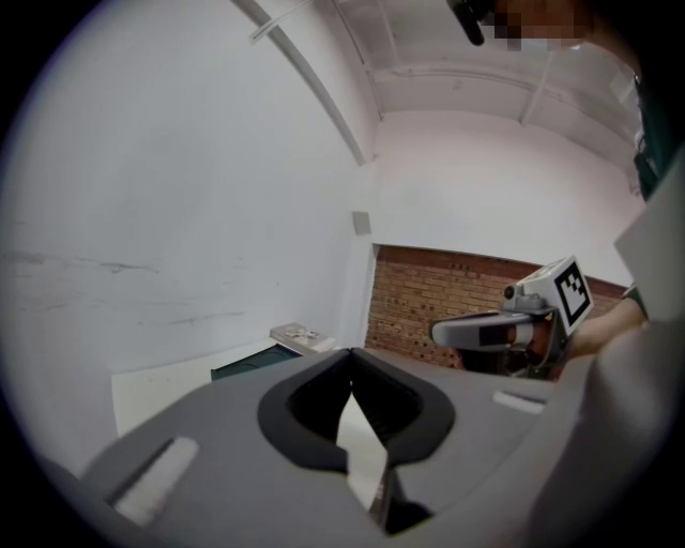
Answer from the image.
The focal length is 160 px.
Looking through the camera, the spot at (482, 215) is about 105 cm away.
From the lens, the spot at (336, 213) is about 110 cm away.
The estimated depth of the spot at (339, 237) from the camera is 119 cm.
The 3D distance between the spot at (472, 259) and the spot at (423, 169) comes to 93 cm.
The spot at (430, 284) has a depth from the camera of 136 cm.
